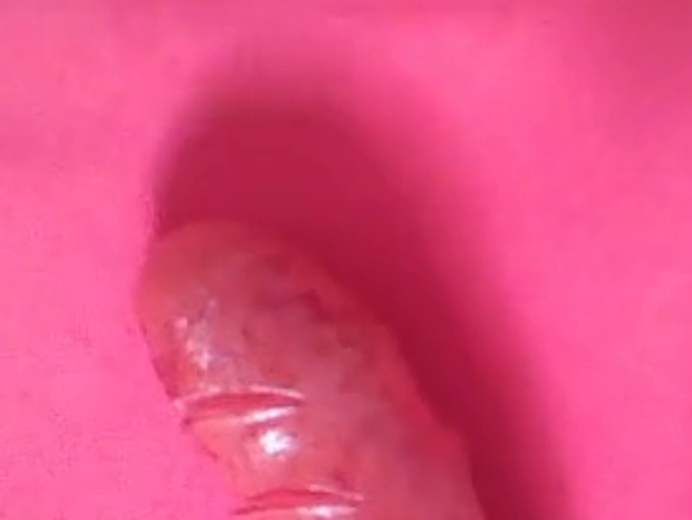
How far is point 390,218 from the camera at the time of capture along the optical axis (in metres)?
0.158

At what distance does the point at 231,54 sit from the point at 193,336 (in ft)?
0.119

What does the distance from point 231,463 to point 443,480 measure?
2.5cm

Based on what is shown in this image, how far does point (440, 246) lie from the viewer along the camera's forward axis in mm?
159

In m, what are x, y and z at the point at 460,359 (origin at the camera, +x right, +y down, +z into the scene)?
(0.015, 0.013, 0.161)

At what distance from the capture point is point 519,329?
0.529 feet

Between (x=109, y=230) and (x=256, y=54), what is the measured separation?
2.9 cm

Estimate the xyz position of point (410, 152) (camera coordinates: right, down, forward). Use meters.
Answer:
(0.008, -0.013, 0.157)

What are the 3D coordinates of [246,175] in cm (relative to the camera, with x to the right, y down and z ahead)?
(-1.2, -1.1, 15.5)

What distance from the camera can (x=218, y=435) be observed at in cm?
14.2

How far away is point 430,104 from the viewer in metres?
0.156

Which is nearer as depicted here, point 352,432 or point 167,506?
point 352,432

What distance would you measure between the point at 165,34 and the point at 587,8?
0.171ft

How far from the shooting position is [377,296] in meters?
0.159

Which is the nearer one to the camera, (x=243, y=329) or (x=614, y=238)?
(x=243, y=329)

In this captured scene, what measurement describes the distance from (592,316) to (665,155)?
0.022 metres

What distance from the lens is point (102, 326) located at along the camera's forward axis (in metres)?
0.156

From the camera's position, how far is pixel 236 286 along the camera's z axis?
0.141 metres

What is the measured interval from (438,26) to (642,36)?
0.025m

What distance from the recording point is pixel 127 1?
0.494 feet
